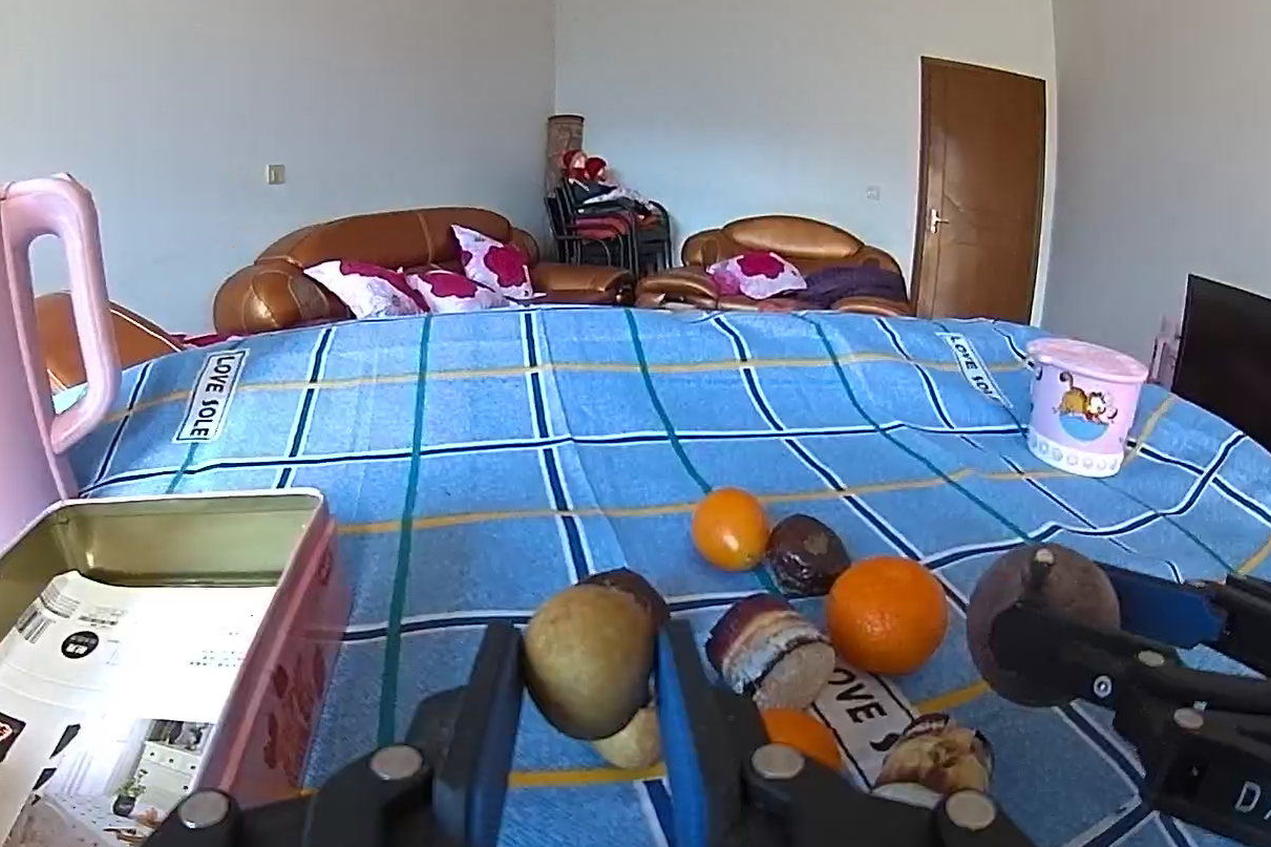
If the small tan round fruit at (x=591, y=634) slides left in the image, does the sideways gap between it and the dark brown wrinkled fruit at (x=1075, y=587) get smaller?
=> no
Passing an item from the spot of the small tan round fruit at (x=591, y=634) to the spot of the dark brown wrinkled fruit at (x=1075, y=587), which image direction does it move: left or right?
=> right
